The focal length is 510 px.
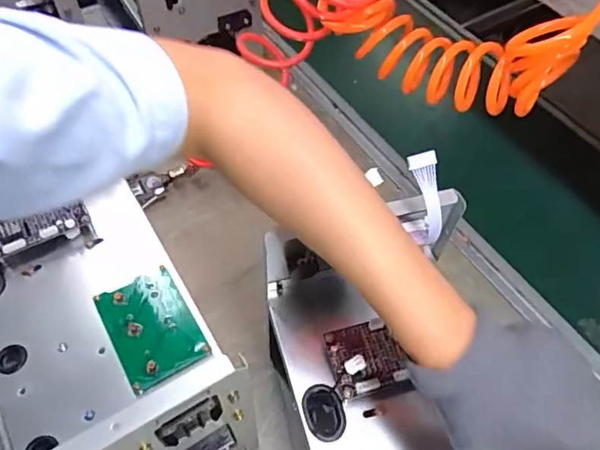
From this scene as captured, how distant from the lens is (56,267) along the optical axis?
0.51 meters

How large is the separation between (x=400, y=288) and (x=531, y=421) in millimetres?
102

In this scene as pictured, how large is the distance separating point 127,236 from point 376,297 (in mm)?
322

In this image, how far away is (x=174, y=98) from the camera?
0.27m

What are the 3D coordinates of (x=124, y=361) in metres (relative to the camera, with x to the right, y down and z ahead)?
(-0.154, 0.120, 0.447)

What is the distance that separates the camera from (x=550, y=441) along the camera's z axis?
0.935 feet

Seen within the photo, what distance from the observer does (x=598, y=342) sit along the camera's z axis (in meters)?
0.67

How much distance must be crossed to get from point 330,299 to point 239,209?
0.28 m

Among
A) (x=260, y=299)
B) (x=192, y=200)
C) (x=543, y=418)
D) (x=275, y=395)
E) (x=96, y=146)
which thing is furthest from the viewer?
(x=192, y=200)

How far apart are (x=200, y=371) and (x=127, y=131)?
17.0 cm

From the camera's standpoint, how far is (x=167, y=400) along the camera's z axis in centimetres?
33.0

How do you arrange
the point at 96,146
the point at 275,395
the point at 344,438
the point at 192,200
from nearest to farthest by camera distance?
the point at 96,146
the point at 344,438
the point at 275,395
the point at 192,200

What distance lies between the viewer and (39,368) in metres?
0.45

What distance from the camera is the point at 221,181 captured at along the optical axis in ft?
2.56

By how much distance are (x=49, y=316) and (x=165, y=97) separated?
308 millimetres

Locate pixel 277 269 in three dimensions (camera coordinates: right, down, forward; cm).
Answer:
(-2.1, 4.2, 47.9)

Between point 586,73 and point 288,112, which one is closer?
point 288,112

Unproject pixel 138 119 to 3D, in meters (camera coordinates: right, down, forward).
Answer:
(-0.081, -0.053, 0.255)

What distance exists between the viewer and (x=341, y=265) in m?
0.31

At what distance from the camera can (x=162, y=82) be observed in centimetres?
26.3

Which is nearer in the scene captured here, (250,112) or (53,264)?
(250,112)

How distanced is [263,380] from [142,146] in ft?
1.41

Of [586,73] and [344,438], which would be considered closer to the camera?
[344,438]
